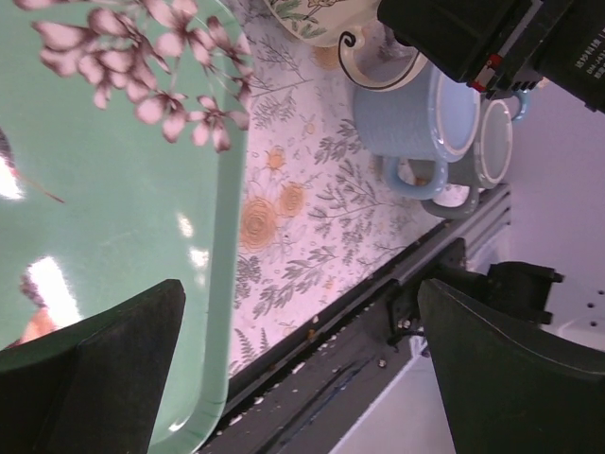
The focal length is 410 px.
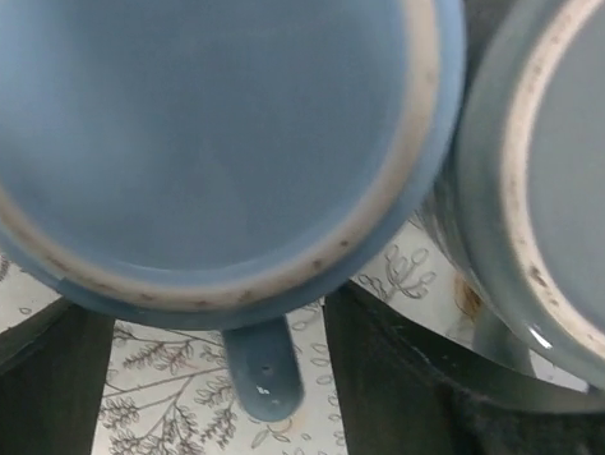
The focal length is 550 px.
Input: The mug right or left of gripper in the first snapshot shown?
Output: right
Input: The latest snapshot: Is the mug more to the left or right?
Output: left
